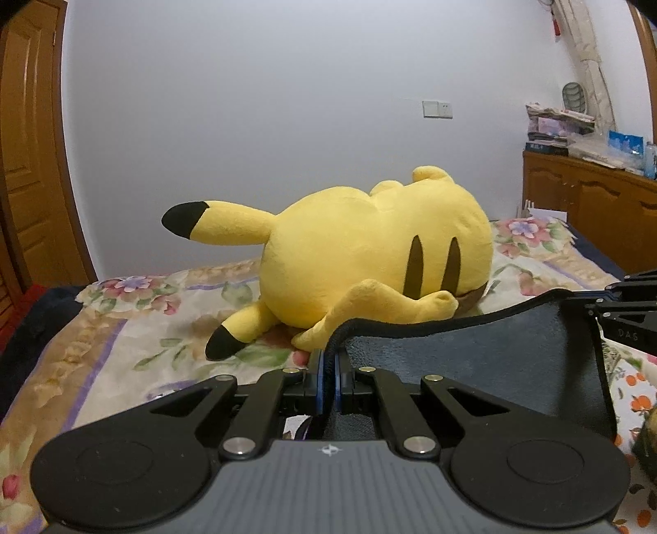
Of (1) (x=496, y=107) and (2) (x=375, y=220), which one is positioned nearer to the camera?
(2) (x=375, y=220)

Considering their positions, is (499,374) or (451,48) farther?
(451,48)

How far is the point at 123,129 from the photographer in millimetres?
1112

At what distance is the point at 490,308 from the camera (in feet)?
1.644

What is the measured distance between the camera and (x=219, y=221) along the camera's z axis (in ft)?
1.288

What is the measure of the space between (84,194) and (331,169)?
135.0 centimetres

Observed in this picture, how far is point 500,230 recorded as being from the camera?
787 mm

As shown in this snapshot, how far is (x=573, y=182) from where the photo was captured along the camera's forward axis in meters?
1.118

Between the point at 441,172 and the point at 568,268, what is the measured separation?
43.9cm

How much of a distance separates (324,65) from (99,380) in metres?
1.460

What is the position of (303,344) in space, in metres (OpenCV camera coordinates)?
(-0.040, 0.084, 0.424)

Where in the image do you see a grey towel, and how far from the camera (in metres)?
[472,362], 0.193 metres

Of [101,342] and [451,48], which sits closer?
[101,342]

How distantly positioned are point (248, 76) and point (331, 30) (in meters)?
0.458

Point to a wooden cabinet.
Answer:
[596,214]

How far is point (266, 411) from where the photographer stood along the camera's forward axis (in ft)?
0.243

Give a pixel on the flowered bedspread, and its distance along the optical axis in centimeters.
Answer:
(123, 329), 49.4 centimeters

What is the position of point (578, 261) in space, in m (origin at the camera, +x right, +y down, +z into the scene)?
(0.660, -0.061, 0.621)

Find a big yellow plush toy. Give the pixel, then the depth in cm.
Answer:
(370,259), 40.9 cm

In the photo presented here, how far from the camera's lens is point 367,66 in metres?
1.188

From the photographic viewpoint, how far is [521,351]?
202mm
